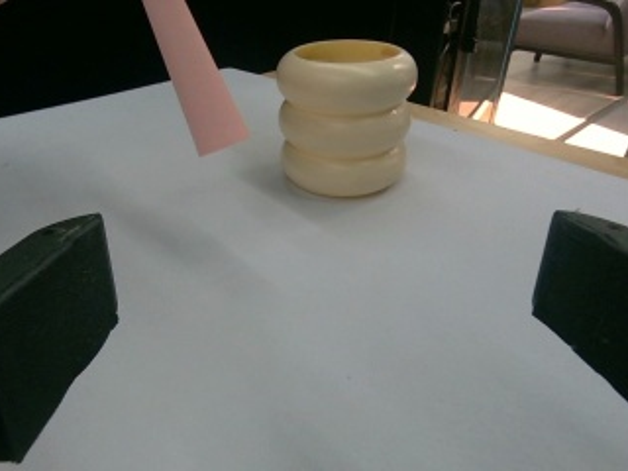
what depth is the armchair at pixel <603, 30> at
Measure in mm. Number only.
2665

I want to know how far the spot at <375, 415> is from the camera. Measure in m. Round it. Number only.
0.18

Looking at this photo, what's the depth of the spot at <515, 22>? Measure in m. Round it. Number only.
1.83

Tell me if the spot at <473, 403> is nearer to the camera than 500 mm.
Yes

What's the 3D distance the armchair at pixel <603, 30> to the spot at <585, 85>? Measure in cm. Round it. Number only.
37

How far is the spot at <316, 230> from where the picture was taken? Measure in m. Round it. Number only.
0.30

